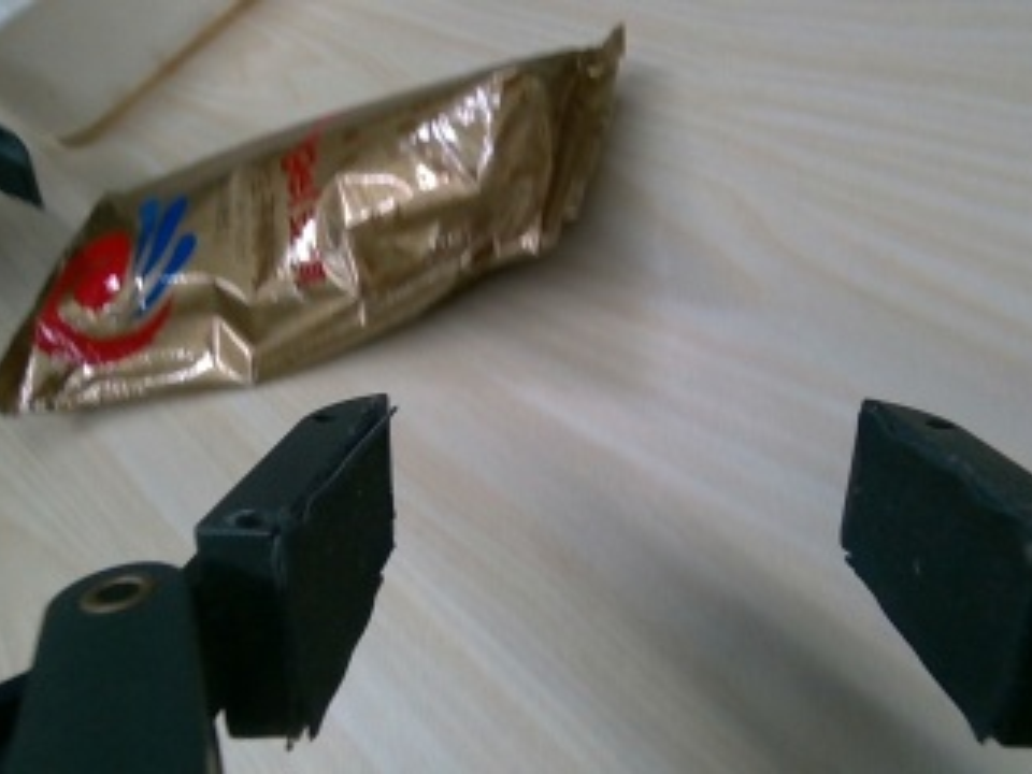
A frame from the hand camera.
- What does the packet at x=253, y=262 measure lengthwise?
A. 85 centimeters B. 179 centimeters C. 19 centimeters D. 40 centimeters
- C.
- How far away from the viewer does the packet at x=253, y=262 sit?
A. 9 centimeters B. 19 centimeters
- B.
